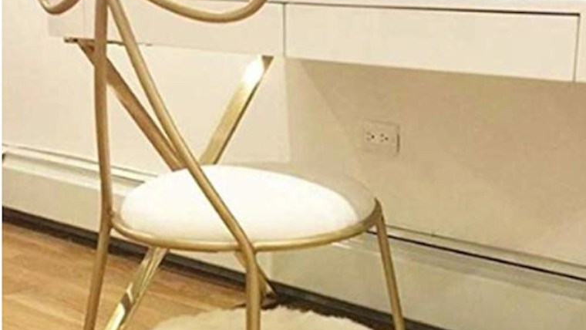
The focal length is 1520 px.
> Guess how far the white chair seat cushion at pixel (248,203) is from the lens. Measure in feet. No need to be exact. Spell it out.
eight feet
